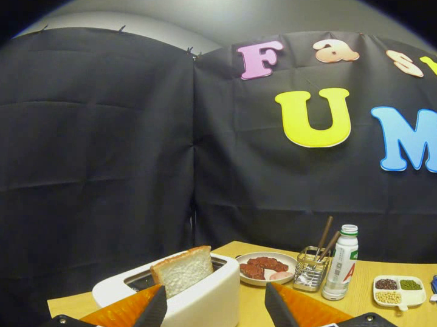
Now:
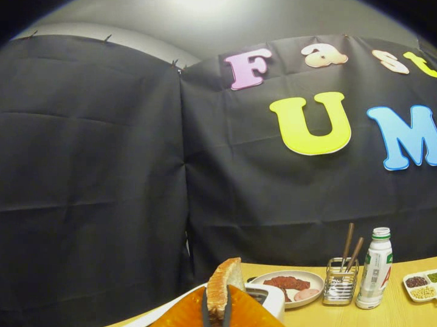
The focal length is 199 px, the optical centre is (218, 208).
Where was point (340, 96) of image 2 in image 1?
[345, 92]
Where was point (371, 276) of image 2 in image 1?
[335, 268]
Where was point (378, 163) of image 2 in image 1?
[375, 162]
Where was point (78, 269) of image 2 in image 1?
[90, 237]
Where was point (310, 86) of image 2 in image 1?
[317, 81]
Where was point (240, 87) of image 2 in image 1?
[250, 77]
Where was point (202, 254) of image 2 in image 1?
[202, 230]
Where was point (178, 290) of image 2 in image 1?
hidden
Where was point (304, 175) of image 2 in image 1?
[300, 165]
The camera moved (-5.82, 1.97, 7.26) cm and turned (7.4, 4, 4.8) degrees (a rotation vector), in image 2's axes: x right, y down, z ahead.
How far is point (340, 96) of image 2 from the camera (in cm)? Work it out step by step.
In image 1: (345, 92)
Lens distortion: too large to triangulate
Depth ≈ 53.7 cm
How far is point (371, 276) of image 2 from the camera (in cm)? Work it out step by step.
In image 1: (335, 268)
Lens distortion: too large to triangulate
Depth ≈ 27.4 cm
